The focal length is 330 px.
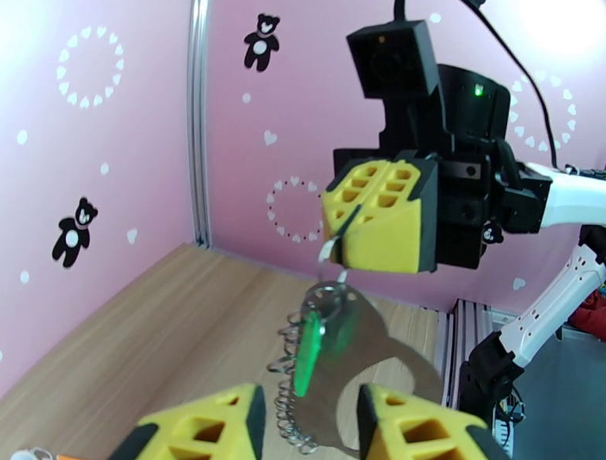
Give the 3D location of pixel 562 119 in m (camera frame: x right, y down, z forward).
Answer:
(0.532, -0.232, 0.467)

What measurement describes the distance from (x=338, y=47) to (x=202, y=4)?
0.398m

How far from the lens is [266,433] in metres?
0.410

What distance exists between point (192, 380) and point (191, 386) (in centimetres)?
1.2

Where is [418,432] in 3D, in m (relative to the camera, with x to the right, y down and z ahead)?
(0.030, 0.053, 0.068)

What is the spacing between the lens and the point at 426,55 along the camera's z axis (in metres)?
0.143

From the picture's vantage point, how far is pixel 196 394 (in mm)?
463

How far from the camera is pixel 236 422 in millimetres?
65

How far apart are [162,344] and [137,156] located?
0.422 metres

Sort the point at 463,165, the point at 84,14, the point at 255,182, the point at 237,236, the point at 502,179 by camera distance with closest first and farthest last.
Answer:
the point at 463,165 < the point at 502,179 < the point at 84,14 < the point at 255,182 < the point at 237,236

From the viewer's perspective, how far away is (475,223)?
6.65 inches

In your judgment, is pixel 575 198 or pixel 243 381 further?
pixel 243 381

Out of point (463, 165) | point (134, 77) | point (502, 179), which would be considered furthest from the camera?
point (134, 77)

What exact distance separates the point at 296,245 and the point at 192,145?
1.281 ft

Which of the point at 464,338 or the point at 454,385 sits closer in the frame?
the point at 454,385

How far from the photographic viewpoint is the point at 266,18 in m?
0.639

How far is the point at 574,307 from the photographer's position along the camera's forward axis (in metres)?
0.329

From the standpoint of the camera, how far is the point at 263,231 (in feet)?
2.857

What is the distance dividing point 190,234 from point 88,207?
37.7 cm

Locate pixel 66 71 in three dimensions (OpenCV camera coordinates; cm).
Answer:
(-45.2, -30.4, 42.4)

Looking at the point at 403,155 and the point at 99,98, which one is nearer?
the point at 403,155

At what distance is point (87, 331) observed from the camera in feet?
1.794

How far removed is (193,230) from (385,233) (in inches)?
34.17
